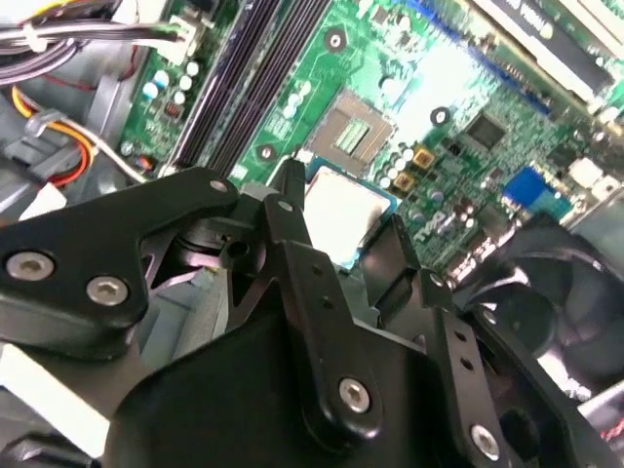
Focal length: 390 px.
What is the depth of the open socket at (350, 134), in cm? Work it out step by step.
True span ~ 3.9 cm
Edge pixels: (325, 116), (376, 153)
Span in pixels = sqrt((376 - 325)**2 + (153 - 116)**2) = 63 px
Distance from the camera = focal length * true span / span in pixels = 390 * 3.9 / 63 = 24.1 cm
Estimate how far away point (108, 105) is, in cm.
22.8
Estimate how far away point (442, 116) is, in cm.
22.7
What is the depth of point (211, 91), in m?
0.20
